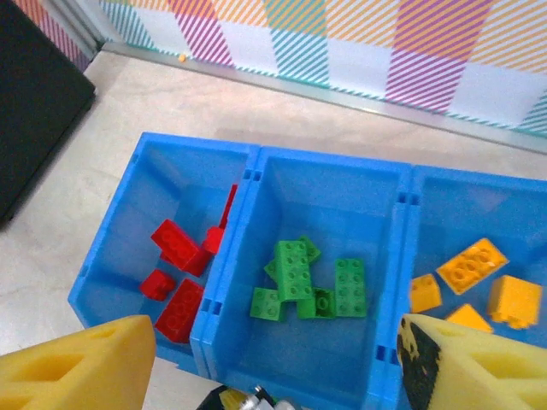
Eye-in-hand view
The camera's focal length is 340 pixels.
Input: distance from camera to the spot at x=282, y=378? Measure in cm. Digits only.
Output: 34.7
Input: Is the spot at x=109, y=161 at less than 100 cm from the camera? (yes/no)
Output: yes
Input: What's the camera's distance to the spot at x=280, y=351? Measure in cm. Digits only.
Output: 37.8
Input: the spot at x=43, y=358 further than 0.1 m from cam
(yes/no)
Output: no
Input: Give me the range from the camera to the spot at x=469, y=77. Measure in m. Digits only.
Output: 0.405
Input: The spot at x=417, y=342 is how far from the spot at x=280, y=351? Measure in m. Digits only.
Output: 0.326
